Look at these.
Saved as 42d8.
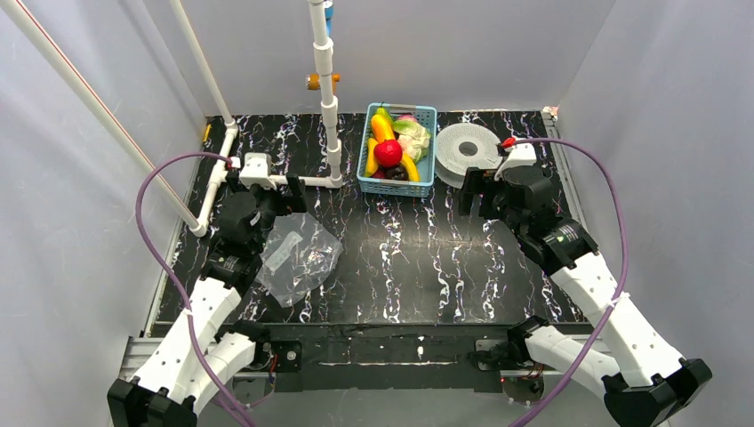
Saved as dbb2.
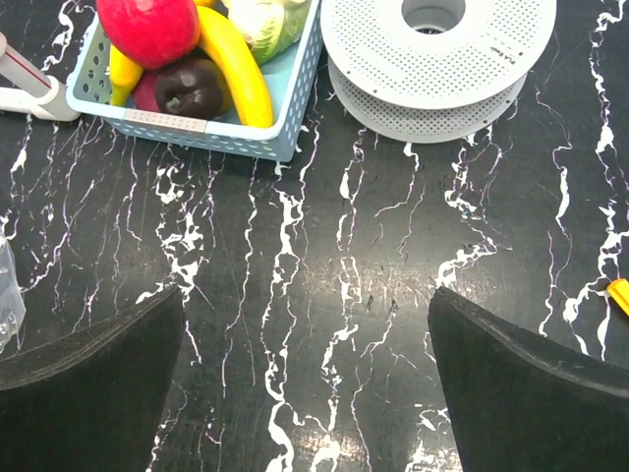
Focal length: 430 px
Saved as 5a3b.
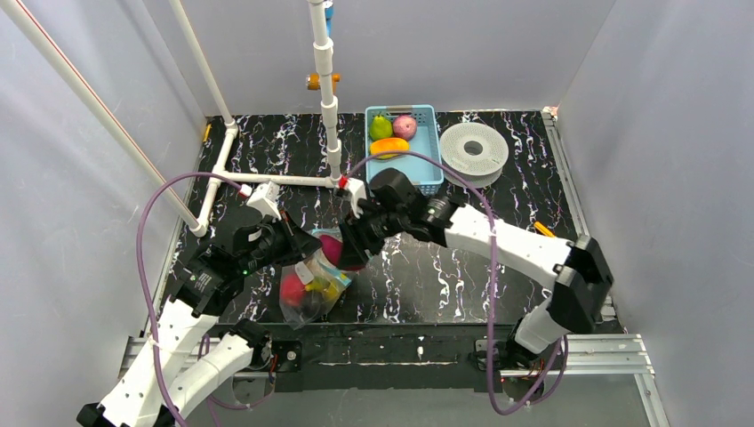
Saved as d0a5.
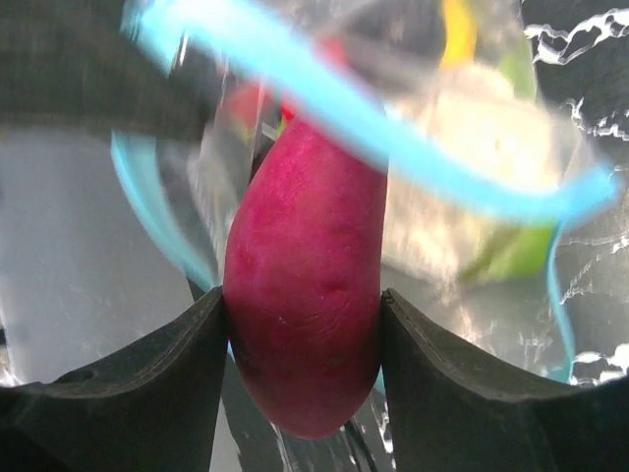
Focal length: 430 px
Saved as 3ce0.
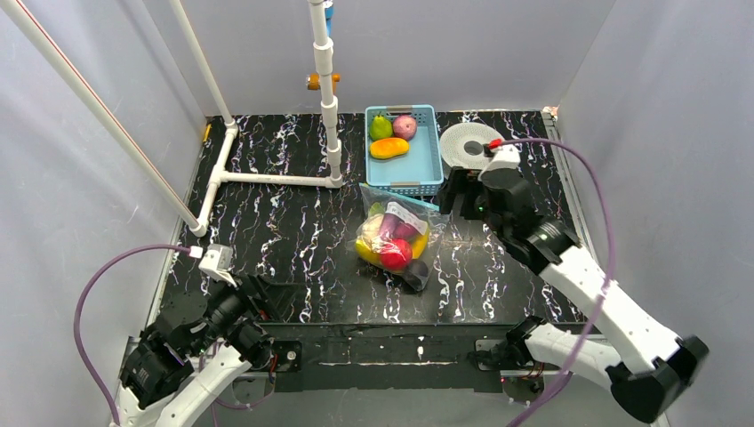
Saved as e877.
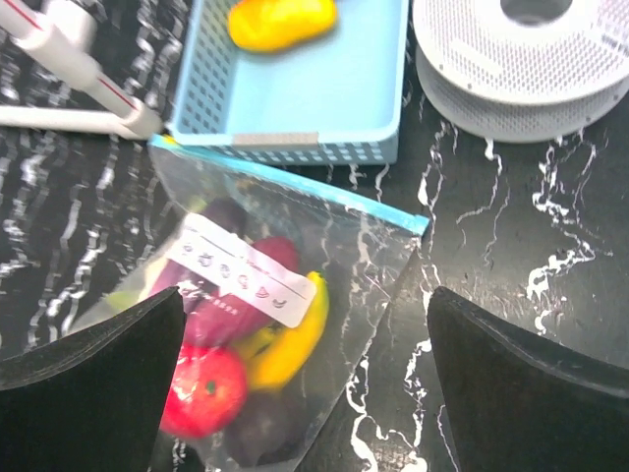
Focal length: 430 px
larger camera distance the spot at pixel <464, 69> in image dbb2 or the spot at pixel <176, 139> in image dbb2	spot at pixel <176, 139> in image dbb2
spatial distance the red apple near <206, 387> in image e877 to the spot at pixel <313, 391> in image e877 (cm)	11.6
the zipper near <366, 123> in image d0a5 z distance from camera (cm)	9.9
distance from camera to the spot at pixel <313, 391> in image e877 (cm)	38.4
